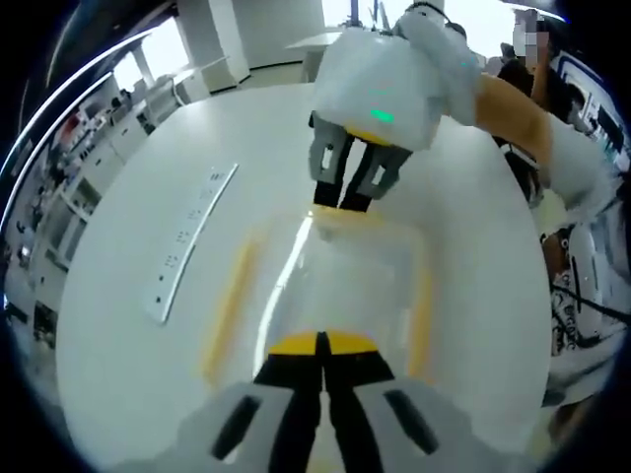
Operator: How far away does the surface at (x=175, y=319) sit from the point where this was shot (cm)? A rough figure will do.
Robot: 21 cm
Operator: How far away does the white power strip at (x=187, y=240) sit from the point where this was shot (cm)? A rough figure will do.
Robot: 27 cm
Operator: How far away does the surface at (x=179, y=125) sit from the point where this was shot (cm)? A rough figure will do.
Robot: 53 cm
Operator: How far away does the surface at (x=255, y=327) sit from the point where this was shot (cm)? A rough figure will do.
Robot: 20 cm
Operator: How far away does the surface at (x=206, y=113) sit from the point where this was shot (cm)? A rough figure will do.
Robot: 53 cm
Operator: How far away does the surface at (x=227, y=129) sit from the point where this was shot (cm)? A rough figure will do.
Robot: 43 cm
